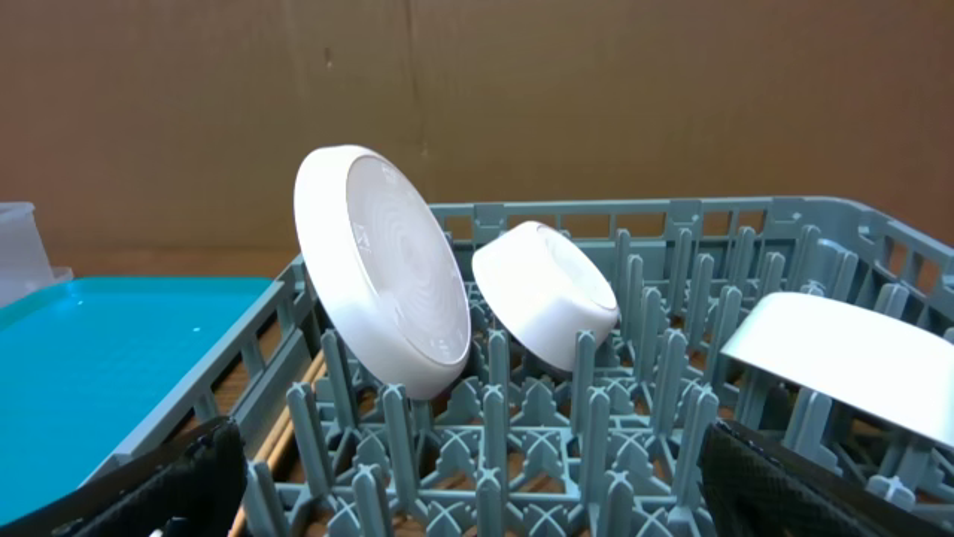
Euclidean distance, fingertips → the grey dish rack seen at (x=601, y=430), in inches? About 6.8 inches.
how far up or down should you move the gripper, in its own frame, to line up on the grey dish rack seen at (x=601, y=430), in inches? 4.2 inches down.
